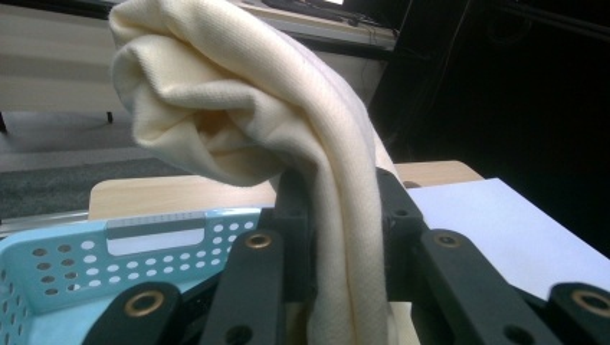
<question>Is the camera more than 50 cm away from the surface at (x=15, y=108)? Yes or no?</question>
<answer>Yes.</answer>
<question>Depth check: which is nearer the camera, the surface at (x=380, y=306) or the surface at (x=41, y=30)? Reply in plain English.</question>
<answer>the surface at (x=380, y=306)</answer>
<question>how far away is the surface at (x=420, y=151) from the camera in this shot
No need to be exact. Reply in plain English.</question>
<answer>About 164 cm.</answer>
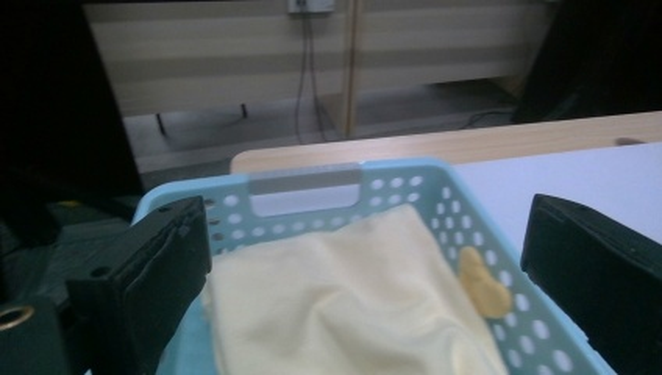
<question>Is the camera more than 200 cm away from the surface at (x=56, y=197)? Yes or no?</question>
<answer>No.</answer>
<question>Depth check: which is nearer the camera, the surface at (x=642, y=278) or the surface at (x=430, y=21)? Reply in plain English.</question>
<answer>the surface at (x=642, y=278)</answer>
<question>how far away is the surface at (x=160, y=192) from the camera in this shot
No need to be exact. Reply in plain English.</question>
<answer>About 22 cm.</answer>
